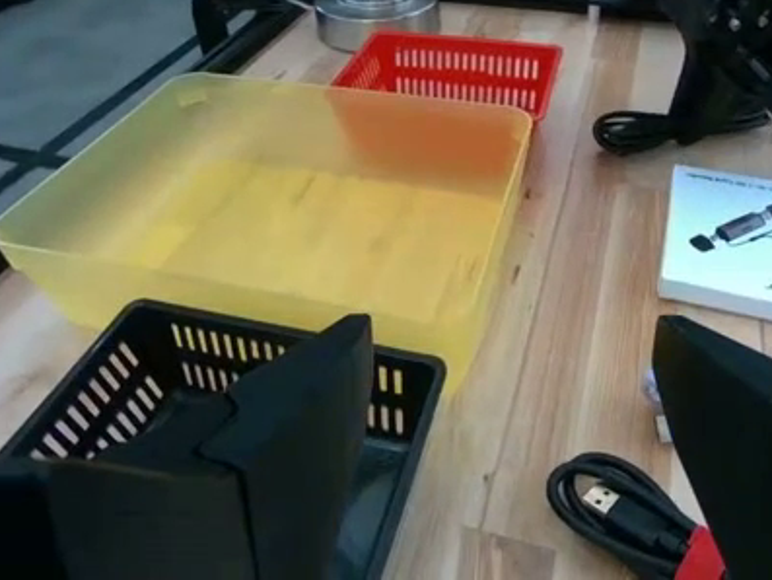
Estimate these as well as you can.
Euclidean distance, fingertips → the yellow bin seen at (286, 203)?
35.2 cm
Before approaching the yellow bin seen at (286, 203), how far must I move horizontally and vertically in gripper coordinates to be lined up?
13.1 cm to the left; 7.1 cm down
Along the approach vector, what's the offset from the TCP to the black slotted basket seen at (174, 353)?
16.5 cm
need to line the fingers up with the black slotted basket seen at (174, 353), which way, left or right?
left
